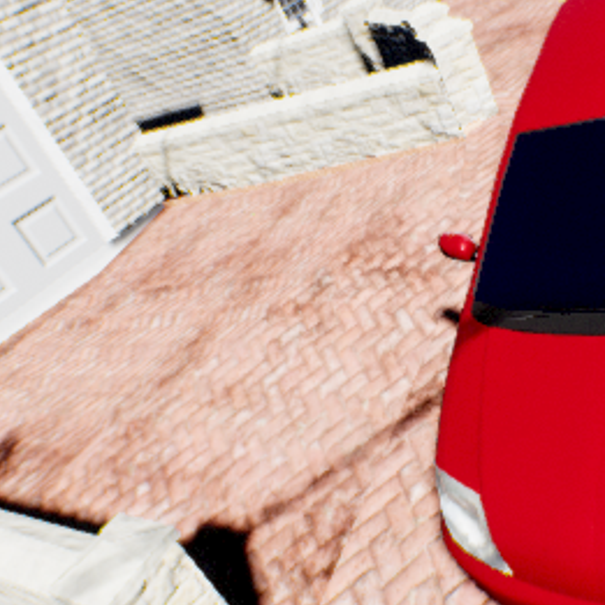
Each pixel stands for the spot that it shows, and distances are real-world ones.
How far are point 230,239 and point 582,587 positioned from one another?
6.12 meters

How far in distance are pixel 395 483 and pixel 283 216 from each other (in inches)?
159

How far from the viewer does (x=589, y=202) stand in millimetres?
3399

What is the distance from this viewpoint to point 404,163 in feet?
24.2

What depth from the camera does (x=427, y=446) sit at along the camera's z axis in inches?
185

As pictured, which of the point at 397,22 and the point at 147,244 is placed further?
the point at 147,244

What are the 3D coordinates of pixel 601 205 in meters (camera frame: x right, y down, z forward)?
(1.44, -0.47, 3.35)

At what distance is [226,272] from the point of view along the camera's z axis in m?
7.74

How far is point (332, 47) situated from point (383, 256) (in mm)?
5316

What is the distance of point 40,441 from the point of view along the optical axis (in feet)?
23.1

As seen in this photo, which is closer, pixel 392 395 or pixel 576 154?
pixel 576 154

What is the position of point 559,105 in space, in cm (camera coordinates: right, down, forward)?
(137, -105, 372)

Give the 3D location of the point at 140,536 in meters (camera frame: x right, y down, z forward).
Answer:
(-0.71, 1.07, 3.62)

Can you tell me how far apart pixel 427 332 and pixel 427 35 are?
115 inches

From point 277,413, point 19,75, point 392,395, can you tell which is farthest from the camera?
point 19,75

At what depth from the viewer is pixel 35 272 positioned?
921cm

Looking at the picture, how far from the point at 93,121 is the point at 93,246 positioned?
1.54m

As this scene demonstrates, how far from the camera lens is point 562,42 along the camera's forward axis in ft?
13.5

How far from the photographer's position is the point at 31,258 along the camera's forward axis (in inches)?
361

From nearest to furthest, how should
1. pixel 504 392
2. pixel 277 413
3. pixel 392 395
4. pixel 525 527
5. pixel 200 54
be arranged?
pixel 525 527
pixel 504 392
pixel 392 395
pixel 277 413
pixel 200 54

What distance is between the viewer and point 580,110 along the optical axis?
11.8ft

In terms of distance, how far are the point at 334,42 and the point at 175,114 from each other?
3.81 metres

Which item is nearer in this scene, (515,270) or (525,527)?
(525,527)
